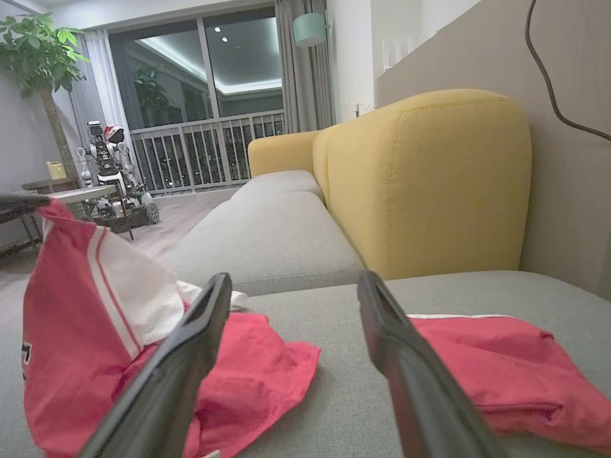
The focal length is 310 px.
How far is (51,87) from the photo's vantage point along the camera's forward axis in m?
2.88

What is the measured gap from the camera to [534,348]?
287 mm

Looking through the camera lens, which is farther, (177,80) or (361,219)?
(177,80)

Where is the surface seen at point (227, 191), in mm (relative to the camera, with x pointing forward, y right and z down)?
(3988, -992, -469)

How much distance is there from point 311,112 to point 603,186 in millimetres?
3497

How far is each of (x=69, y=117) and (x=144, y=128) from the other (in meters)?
0.85

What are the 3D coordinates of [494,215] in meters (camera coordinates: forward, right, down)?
(0.639, 0.373, -0.025)

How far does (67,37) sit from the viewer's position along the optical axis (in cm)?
285.4

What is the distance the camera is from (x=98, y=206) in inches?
111.92

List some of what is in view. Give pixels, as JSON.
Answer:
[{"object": "cloth", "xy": [73, 318]}, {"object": "seat", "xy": [400, 297]}]

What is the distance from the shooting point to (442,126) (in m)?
0.60

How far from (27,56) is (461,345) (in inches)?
148.56

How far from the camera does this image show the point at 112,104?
367.1 centimetres

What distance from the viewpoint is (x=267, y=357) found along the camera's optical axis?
1.039 feet

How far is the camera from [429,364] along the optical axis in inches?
2.72

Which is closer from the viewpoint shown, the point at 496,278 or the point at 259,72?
the point at 496,278

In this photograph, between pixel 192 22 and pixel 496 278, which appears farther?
pixel 192 22

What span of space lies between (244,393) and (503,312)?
0.34 meters
